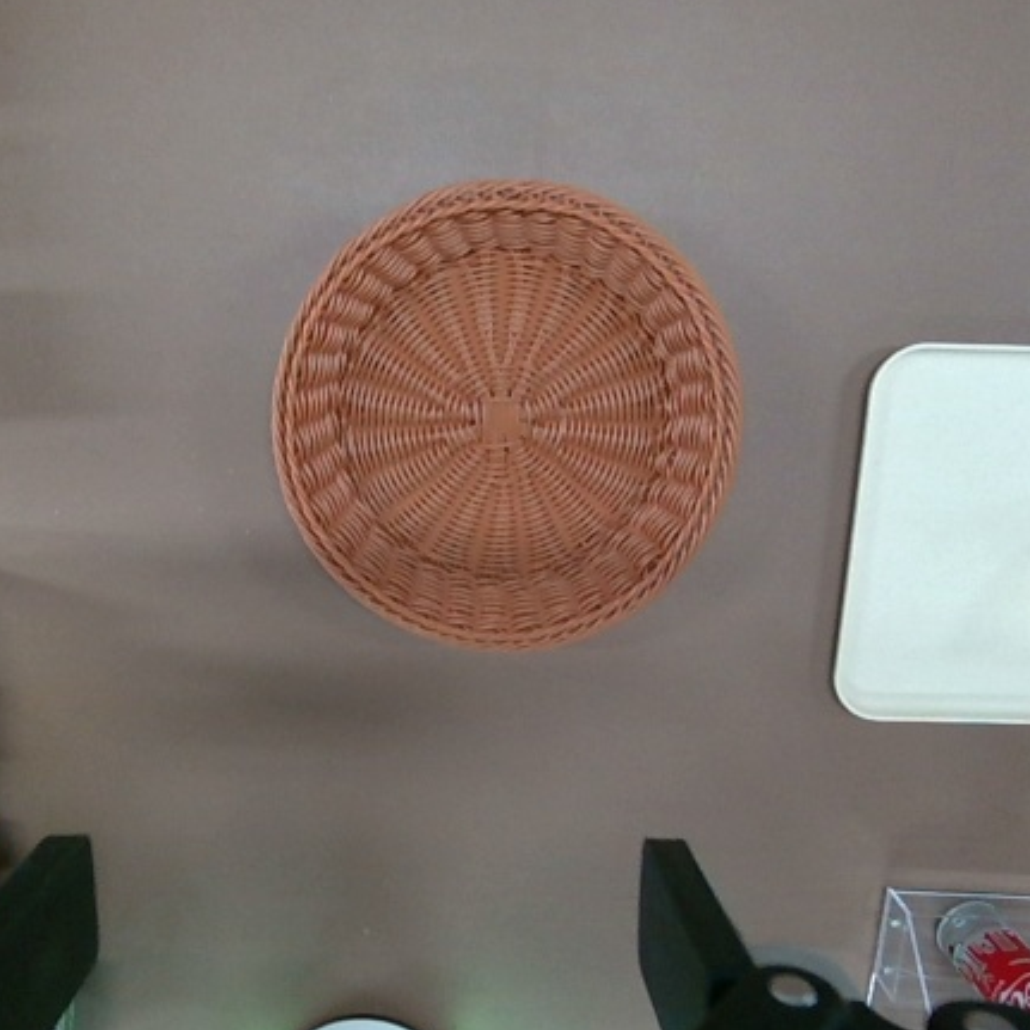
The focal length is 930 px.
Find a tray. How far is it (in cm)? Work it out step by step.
Pixel: (988, 445)
Edges: (1017, 724), (1027, 346)
Size in pixels = √((1027 − 1017)² + (724 − 346)²) = 378 px
Physical size ≈ 27.0 cm
Distance from the camera = focal length × physical size ÷ size in pixels = 930 × 27.0 ÷ 378 = 66.4 cm
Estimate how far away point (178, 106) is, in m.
0.598
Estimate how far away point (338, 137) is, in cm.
59.9
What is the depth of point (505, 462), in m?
0.630
